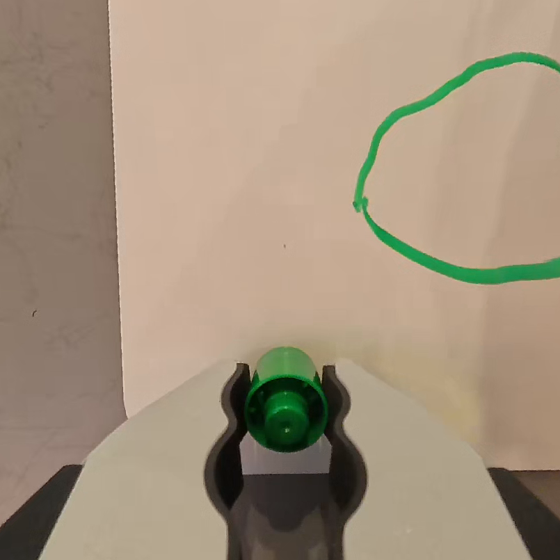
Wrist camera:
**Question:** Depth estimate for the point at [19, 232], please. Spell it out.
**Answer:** one hundred fifty-three millimetres

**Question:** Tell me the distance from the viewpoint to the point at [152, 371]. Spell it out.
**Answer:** one hundred forty-seven millimetres

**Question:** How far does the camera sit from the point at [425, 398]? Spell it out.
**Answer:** one hundred forty-four millimetres

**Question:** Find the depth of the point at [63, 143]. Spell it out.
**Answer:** one hundred fifty-seven millimetres

